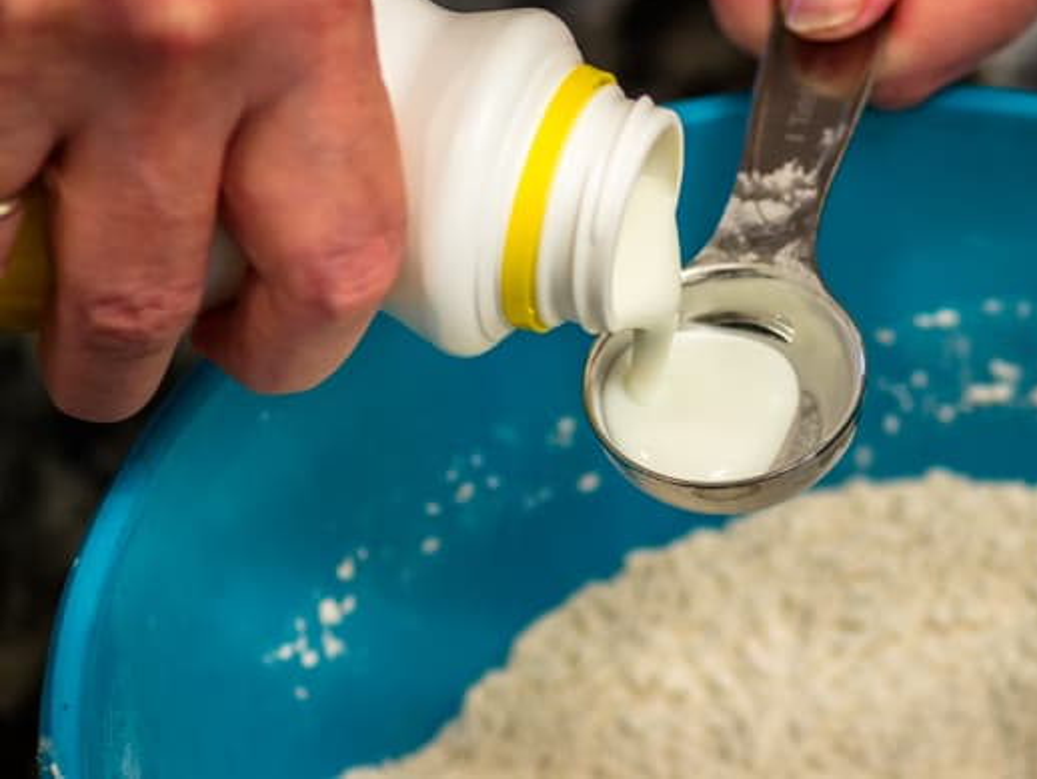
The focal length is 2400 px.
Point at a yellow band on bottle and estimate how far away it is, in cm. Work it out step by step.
Location: (539, 195)
Opposite edges: (507, 319), (575, 67)
Apparent size = sqrt((575 - 507)^2 + (319 - 67)^2) = 261 px
Physical size: about 3.5 cm
Depth = focal length * physical size / apparent size = 2400 * 3.5 / 261 = 32.2 cm
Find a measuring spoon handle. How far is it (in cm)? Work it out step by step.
Location: (793, 145)
Opposite edges: (749, 261), (881, 21)
Apparent size = sqrt((881 - 749)^2 + (261 - 21)^2) = 274 px
Physical size: about 4.4 cm
Depth = focal length * physical size / apparent size = 2400 * 4.4 / 274 = 38.5 cm
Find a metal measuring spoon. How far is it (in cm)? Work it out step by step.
Location: (773, 273)
Opposite edges: (725, 509), (821, 45)
Apparent size = sqrt((821 - 725)^2 + (509 - 45)^2) = 474 px
Physical size: about 7.5 cm
Depth = focal length * physical size / apparent size = 2400 * 7.5 / 474 = 38.0 cm
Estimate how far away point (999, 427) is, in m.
0.450
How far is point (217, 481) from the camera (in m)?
0.382
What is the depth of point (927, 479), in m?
0.456
